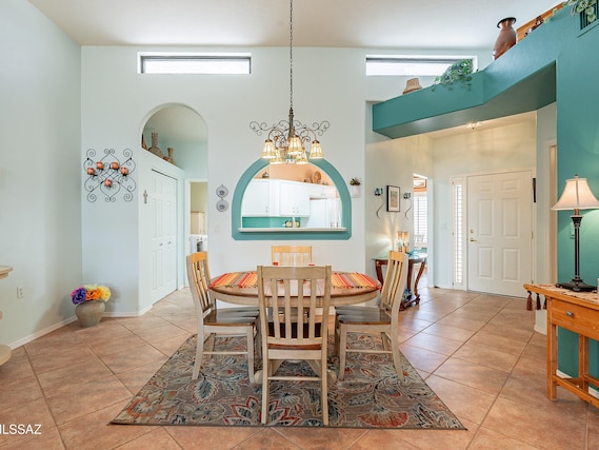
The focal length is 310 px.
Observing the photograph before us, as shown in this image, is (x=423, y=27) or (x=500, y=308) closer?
(x=423, y=27)

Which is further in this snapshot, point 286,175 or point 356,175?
point 286,175

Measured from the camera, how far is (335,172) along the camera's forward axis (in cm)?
401

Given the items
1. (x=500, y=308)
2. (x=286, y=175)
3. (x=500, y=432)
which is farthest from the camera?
(x=286, y=175)

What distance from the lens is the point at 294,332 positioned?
2069mm

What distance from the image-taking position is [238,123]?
3.90 meters

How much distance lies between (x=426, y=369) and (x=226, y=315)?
1.71m

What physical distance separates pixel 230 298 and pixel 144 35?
3469 mm

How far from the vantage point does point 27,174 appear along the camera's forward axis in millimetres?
3006

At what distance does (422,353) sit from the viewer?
2.88 m

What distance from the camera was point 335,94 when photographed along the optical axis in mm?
4011

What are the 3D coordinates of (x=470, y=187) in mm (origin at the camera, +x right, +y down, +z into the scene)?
(2928, -654, 5431)

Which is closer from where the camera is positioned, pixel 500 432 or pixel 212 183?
pixel 500 432

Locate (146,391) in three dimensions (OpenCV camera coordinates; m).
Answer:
(-1.09, 1.18, 2.13)

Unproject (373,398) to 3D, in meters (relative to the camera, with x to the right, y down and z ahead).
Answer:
(0.50, 1.18, 2.11)

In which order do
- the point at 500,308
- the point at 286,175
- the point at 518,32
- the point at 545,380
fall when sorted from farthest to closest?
the point at 286,175 > the point at 500,308 > the point at 518,32 > the point at 545,380

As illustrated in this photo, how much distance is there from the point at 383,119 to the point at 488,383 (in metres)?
3.09

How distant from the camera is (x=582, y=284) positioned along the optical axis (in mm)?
2090

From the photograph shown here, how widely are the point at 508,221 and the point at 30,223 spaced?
21.1 ft

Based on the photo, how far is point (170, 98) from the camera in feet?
12.6

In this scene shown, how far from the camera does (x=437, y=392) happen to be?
7.28 feet

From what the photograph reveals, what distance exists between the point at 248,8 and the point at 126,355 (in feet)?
12.1

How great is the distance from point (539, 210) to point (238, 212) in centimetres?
353
